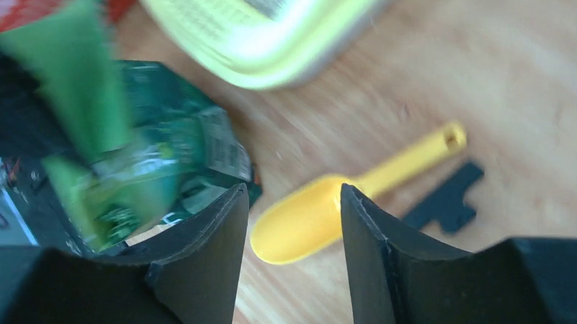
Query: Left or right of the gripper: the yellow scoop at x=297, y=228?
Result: The yellow scoop at x=297, y=228? right.
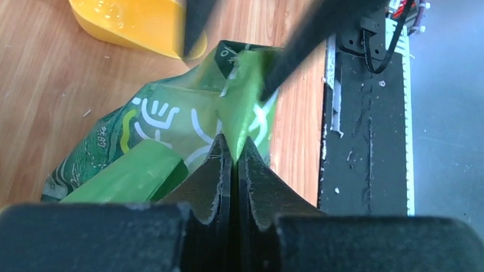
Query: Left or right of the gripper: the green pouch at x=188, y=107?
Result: The green pouch at x=188, y=107? left.
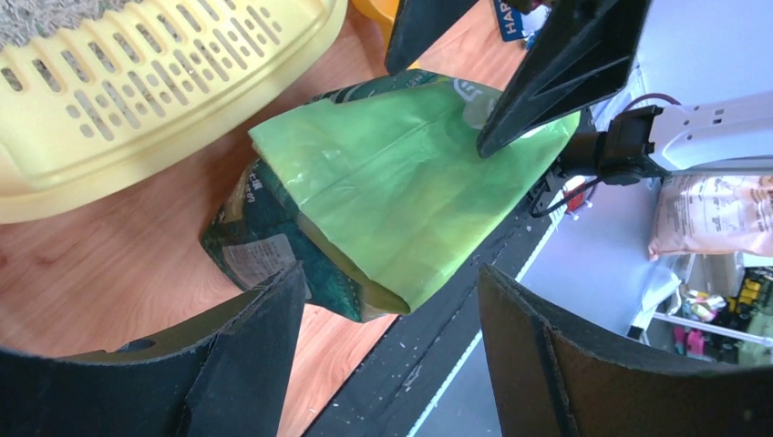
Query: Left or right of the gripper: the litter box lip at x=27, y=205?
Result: The litter box lip at x=27, y=205? left.
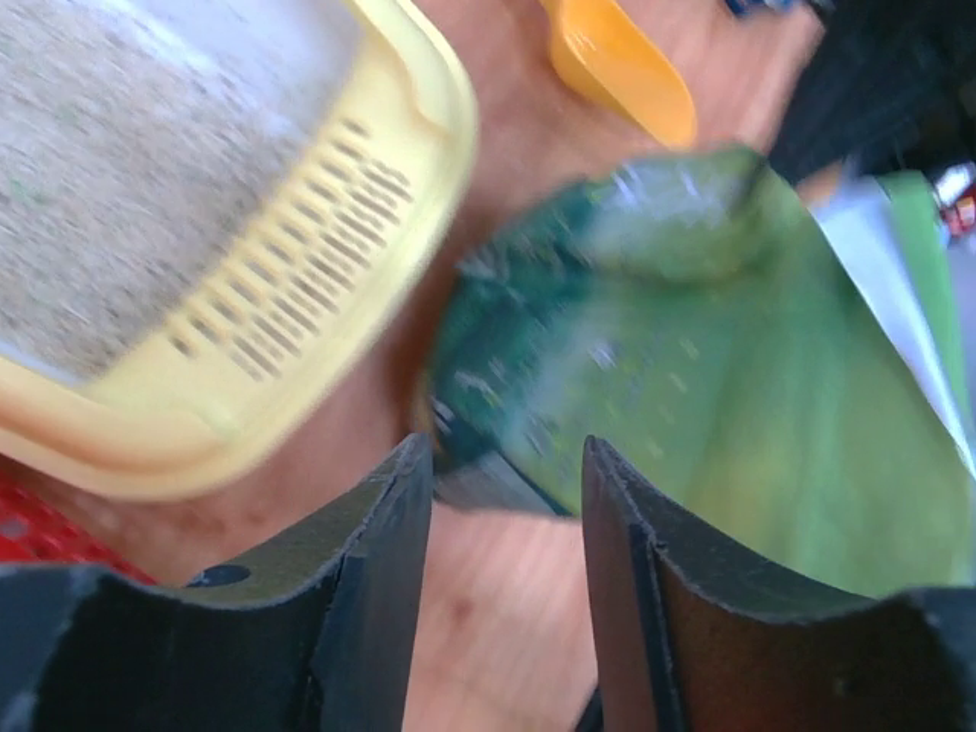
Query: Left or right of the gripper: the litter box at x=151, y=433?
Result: The litter box at x=151, y=433? left.
